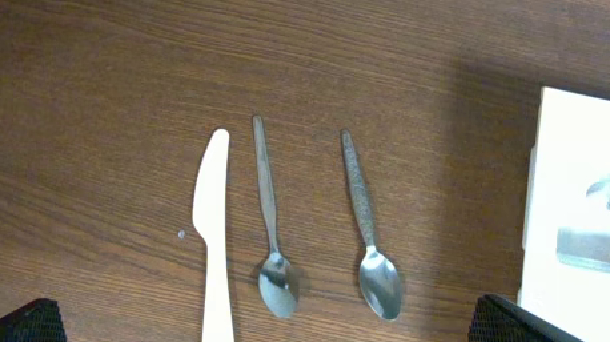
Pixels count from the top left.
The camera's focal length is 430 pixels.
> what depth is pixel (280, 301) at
293 mm
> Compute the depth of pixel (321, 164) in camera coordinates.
316 mm
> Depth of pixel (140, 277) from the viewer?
286 mm
